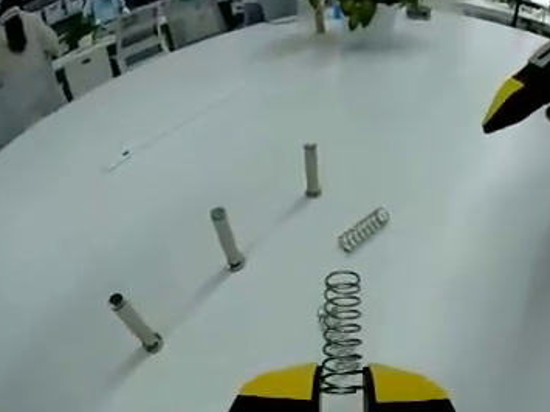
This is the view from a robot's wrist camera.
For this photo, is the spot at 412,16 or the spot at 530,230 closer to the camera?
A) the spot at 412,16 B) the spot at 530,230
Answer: B) the spot at 530,230
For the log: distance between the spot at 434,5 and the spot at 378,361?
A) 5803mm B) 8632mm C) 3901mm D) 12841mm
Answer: A) 5803mm
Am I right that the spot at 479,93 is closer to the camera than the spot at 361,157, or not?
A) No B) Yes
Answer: A) No
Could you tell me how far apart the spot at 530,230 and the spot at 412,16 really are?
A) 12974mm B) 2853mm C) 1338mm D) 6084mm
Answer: C) 1338mm
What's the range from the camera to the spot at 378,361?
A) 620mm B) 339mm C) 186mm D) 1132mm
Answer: C) 186mm
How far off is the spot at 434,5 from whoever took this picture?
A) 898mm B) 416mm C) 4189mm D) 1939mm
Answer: C) 4189mm
